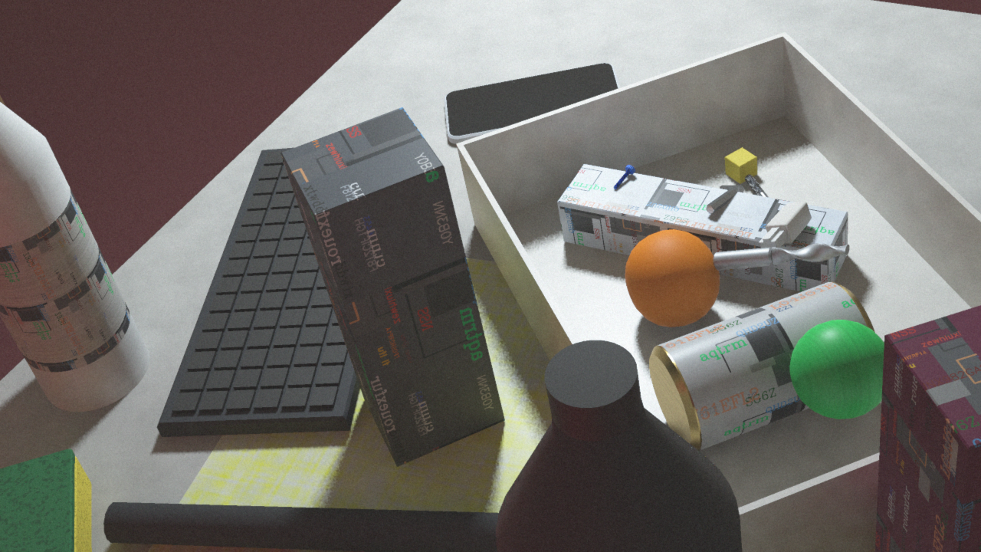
The z-distance from the camera to the keyboard @ <264, 330> is 91 cm.
The camera is separated from the block @ <740, 165> by 95 cm.
Of point <960, 177> and point <765, 481>, the camera is closer to point <765, 481>.
Seen from the camera, the plug @ <786, 225> lies at a depth of 83 cm.
The distance from the camera to point <76, 489> is 81 cm.
Between point <474, 268> and point <372, 254>, the object deeper in the scene is point <474, 268>.
